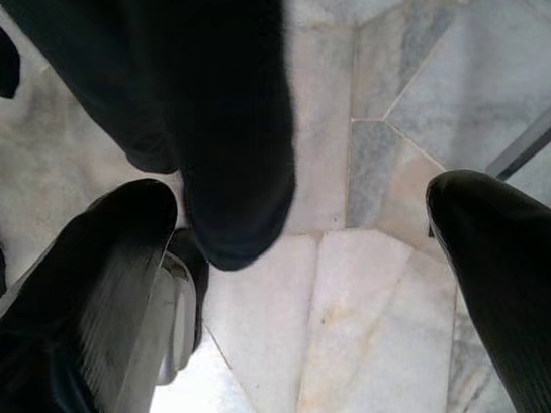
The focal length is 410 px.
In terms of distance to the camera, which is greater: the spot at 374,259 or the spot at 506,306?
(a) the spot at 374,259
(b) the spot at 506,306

(a)

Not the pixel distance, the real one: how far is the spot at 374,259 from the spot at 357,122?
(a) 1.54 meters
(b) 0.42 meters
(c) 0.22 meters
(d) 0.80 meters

(c)

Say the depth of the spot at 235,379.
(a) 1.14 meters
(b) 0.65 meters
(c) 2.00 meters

(b)

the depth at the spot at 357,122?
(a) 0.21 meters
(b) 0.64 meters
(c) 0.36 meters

(b)

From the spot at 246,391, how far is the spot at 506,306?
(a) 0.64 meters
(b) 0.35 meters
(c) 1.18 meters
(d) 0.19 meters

(a)

